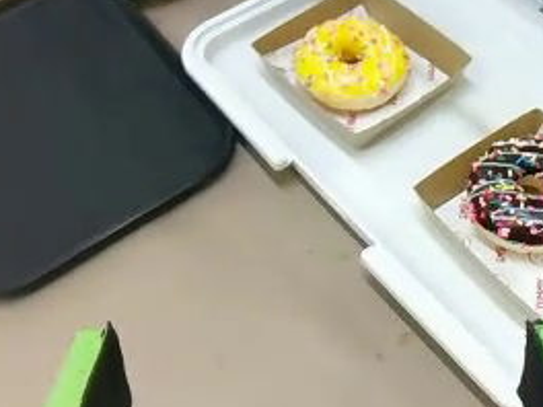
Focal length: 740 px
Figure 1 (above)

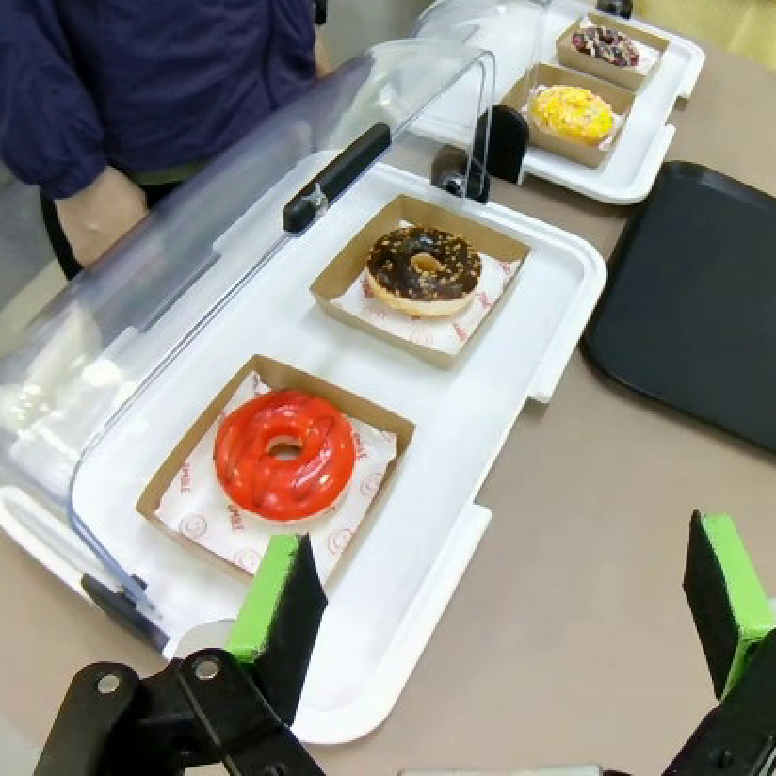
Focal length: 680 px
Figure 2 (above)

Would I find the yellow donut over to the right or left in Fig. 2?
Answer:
right
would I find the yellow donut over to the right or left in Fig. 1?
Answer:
right
